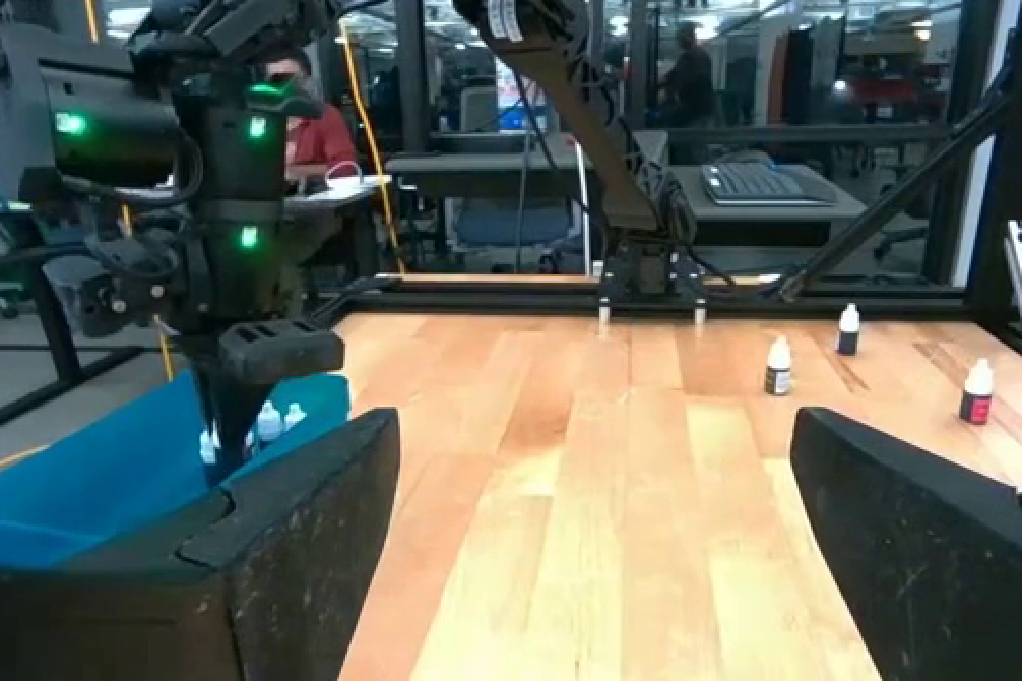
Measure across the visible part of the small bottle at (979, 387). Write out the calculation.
True size ≈ 5.1 cm
Edges: (972, 423), (985, 360)
Size in the image = √((985 - 972)² + (423 - 360)²) = 64 px
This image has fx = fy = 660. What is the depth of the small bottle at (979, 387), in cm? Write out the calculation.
Depth = focal length · true size / size in the image = 660 · 5.1 / 64 = 52.6 cm
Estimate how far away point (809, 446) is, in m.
0.10
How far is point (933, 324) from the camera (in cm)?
70.6
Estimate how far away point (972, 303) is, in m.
0.70
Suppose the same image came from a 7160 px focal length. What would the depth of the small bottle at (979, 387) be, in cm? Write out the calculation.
Depth = focal length · true size / size in the image = 7160 · 5.1 / 64 = 570.6 cm
